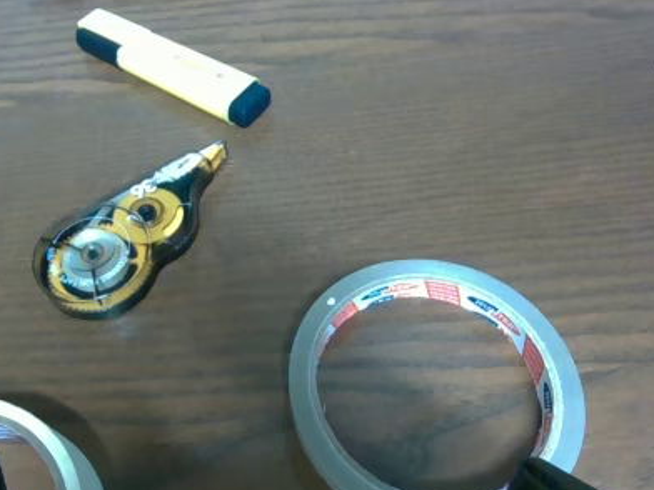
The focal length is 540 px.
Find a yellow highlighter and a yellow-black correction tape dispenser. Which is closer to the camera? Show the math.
Yellow highlighter: at (204, 82), depth ≈ 25.8 cm
Yellow-black correction tape dispenser: at (104, 252), depth ≈ 21.5 cm
Compare the depths: 21.5 < 25.8
Closer to the camera: yellow-black correction tape dispenser
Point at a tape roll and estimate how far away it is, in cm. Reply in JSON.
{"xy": [431, 279], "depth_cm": 20.0}
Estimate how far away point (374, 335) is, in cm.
20.0
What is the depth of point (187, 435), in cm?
18.7
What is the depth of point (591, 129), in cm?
24.0
